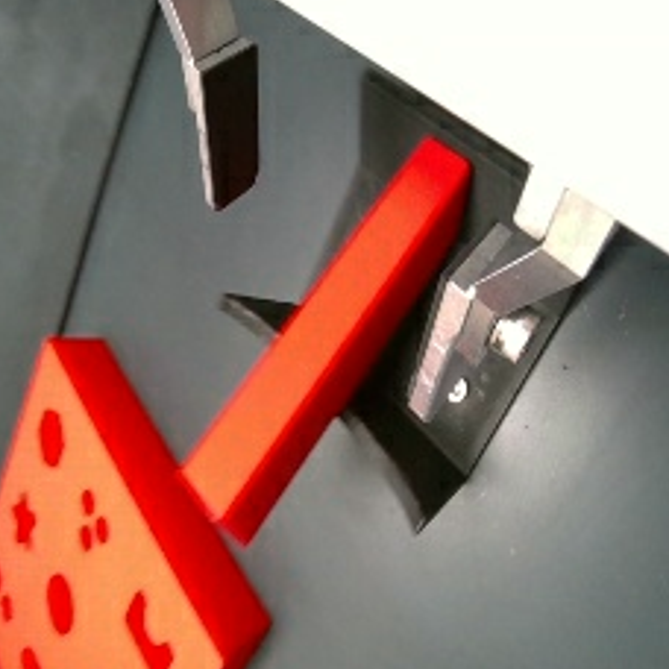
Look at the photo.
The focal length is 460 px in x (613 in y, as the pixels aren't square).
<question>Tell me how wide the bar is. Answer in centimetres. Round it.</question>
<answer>4 cm.</answer>
